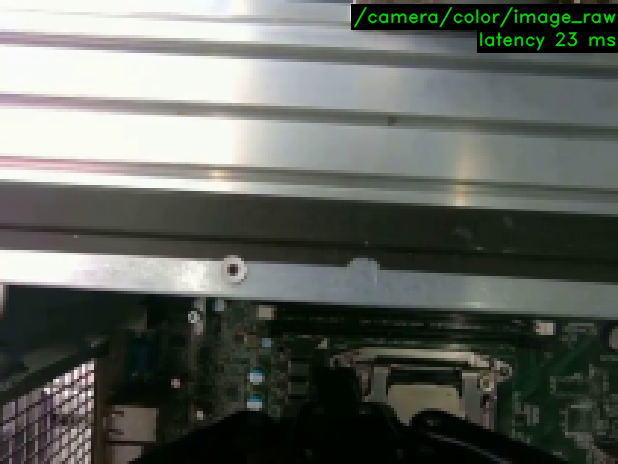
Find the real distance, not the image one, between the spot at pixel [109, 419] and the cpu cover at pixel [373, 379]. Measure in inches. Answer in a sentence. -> It's about 5.3 in.
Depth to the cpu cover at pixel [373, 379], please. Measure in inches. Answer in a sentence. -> The cpu cover at pixel [373, 379] sits about 8.2 in away.
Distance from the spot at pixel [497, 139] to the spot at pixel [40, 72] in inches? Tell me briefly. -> Estimated: 11.6 in.
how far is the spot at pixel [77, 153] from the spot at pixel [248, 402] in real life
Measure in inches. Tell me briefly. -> roughly 7.2 in
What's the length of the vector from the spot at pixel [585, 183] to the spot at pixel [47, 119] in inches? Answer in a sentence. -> I get 13.6 in.
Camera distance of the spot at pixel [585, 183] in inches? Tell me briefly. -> Roughly 9.6 in from the viewpoint.
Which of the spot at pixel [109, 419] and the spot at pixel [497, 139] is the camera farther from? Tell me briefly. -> The spot at pixel [497, 139].
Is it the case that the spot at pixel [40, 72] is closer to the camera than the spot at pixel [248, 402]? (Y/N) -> N.
